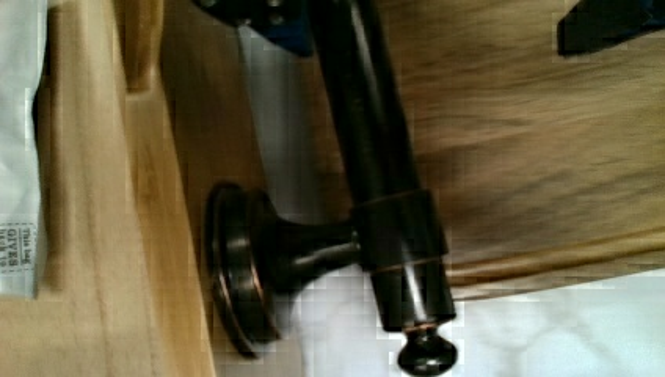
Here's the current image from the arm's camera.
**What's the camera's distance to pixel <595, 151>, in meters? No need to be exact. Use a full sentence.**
In this image, the depth of pixel <595, 151> is roughly 0.20 meters.

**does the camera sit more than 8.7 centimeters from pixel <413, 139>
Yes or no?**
Yes

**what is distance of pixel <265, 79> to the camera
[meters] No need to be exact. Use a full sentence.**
In camera coordinates, pixel <265, 79> has a depth of 0.22 meters.

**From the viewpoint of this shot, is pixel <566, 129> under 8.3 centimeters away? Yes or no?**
No

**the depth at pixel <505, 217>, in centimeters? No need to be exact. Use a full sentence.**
Along the camera's viewing axis, pixel <505, 217> is 21 centimeters out.

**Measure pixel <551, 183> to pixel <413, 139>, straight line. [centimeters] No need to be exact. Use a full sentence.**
The real-world distance between pixel <551, 183> and pixel <413, 139> is approximately 6 centimeters.

